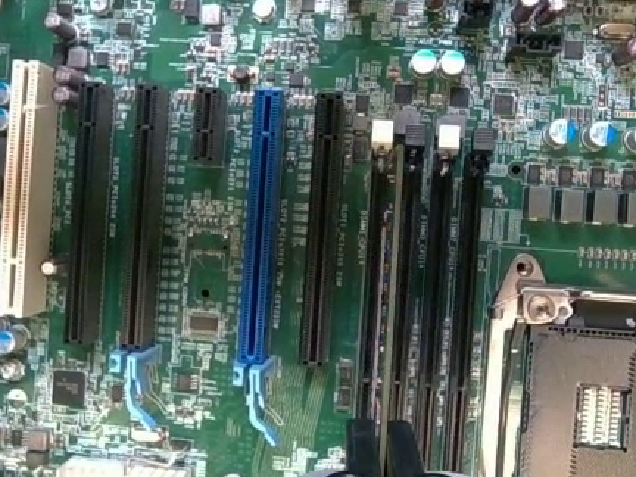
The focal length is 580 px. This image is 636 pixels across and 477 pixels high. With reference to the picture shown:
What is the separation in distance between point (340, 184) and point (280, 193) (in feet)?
0.07

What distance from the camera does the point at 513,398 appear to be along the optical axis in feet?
0.63

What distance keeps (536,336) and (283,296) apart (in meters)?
0.09

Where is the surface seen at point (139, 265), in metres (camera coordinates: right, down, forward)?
(-0.060, 0.009, 0.198)

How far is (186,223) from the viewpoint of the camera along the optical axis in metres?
0.20

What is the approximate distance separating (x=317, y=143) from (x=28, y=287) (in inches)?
4.29

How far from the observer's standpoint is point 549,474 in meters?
0.19

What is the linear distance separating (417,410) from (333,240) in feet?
0.21

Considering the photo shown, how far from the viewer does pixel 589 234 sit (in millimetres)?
189

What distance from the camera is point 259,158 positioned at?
19.1cm

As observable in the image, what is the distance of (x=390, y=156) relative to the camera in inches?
7.45

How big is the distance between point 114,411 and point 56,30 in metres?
0.14

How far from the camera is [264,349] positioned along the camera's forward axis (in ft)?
0.64

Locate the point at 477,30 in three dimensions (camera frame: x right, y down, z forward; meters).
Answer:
(0.054, -0.070, 0.192)

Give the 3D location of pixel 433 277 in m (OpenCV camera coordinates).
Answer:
(0.039, 0.013, 0.193)

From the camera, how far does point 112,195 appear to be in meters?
0.20

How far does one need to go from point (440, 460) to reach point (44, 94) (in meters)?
0.18

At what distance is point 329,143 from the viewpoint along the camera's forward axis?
19.1cm
